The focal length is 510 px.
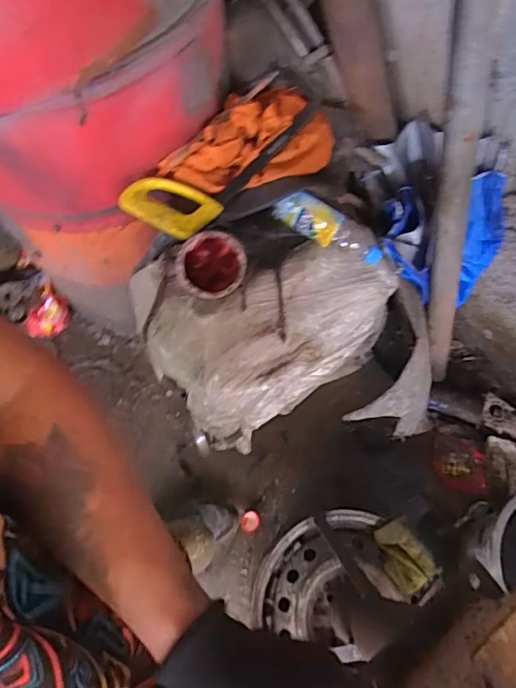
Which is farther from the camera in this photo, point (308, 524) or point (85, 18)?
point (308, 524)

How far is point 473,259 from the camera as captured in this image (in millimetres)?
1060

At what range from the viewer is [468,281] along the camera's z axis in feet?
3.64

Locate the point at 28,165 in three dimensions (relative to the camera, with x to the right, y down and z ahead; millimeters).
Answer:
(-349, -272, 735)

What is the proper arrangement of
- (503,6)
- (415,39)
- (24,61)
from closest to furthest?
(24,61) → (503,6) → (415,39)

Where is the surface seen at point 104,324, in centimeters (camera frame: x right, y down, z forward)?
(-41.6, -5.8, 137.3)

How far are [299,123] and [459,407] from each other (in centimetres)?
82.6

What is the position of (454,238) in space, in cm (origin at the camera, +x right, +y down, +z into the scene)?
(37.3, -20.3, 94.2)

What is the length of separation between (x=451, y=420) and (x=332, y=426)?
294mm

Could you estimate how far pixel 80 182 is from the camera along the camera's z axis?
2.558 ft

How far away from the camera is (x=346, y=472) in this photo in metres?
1.31

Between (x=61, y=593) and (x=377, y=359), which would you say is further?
(x=377, y=359)

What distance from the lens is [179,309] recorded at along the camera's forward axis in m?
0.83

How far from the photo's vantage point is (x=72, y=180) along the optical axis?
0.77m

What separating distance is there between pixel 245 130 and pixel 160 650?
0.74 metres

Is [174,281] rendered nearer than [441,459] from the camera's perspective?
Yes

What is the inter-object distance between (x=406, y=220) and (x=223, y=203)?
34.6 centimetres

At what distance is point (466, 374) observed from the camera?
1354 millimetres

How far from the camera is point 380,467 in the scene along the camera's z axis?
4.270 ft

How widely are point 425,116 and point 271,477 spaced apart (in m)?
0.88

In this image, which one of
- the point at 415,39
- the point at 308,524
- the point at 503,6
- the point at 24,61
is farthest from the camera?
the point at 308,524

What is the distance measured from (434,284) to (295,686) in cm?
89.6

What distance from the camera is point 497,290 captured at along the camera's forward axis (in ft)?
3.75
